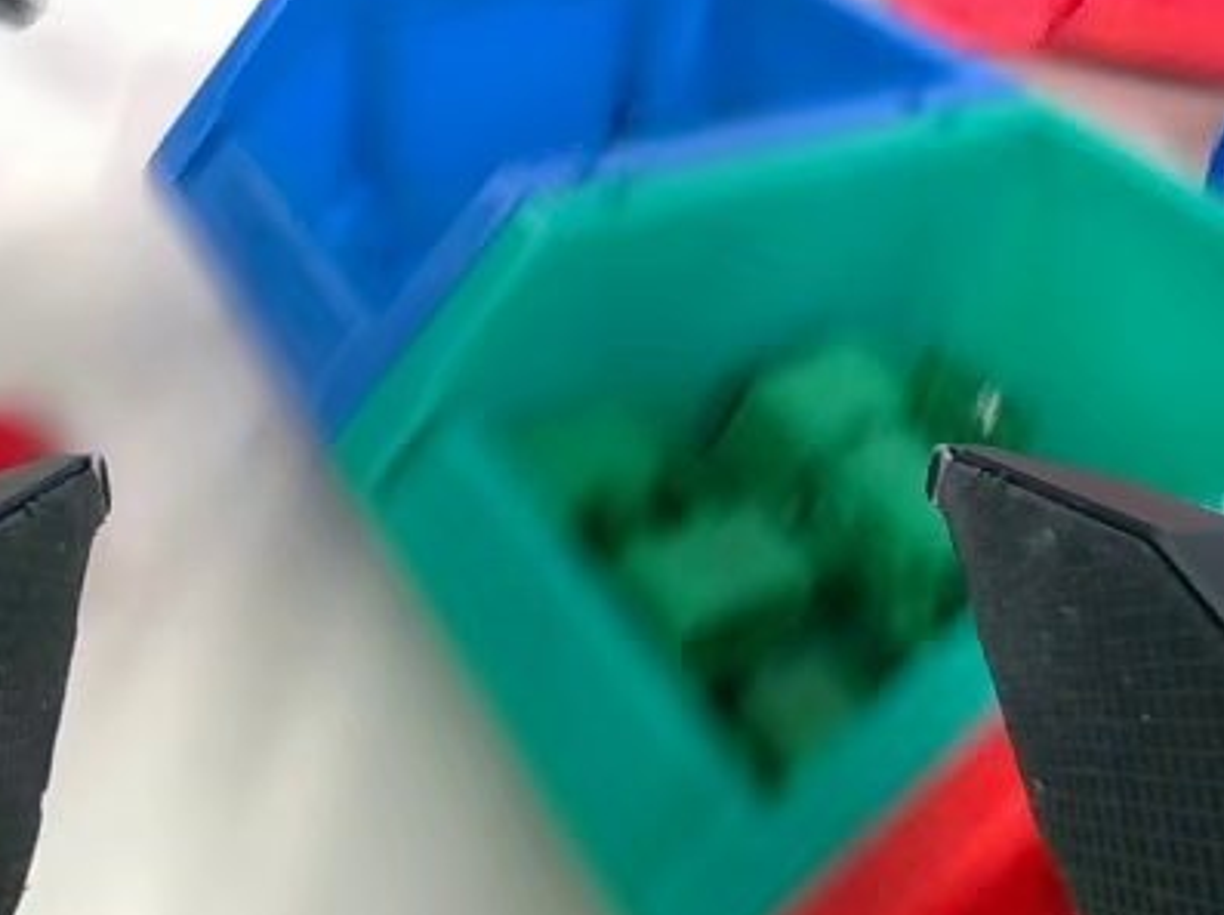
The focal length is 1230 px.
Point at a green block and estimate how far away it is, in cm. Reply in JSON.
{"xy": [719, 580], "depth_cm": 21.1}
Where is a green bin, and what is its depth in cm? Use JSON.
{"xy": [1166, 340], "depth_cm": 24.8}
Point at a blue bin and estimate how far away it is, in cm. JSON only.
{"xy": [399, 100], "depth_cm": 32.0}
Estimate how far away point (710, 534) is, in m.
0.22
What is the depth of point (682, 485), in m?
0.24
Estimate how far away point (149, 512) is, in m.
0.26
